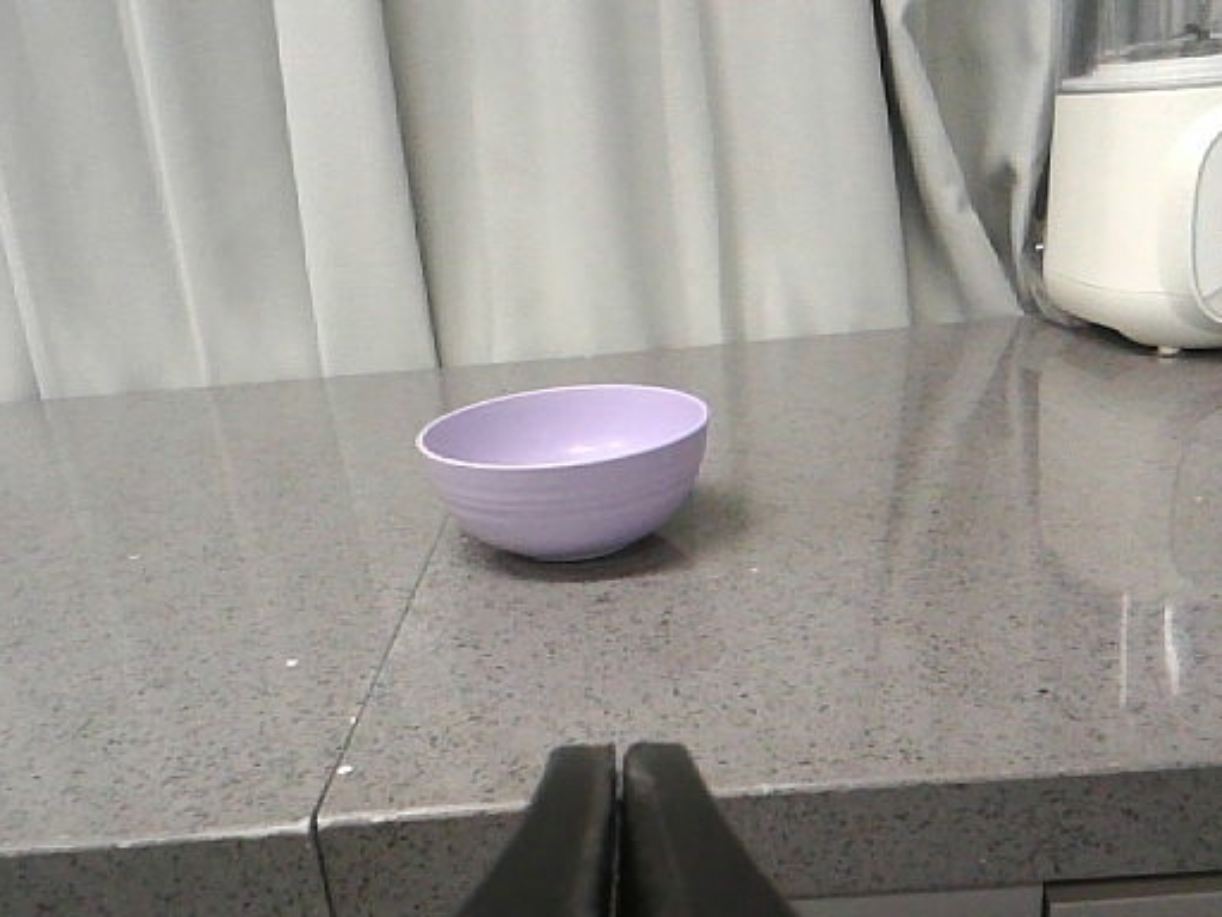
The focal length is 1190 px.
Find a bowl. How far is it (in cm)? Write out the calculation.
Position in the image: (566, 471)
Opposite edges: (428, 472), (695, 472)
Span in pixels = 695 - 428 = 267 px
Real span ~ 11.5 cm
Depth = focal length * real span / span in pixels = 1190 * 11.5 / 267 = 51.3 cm
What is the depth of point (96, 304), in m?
0.951
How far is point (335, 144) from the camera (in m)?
0.895
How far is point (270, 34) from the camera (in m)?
0.893
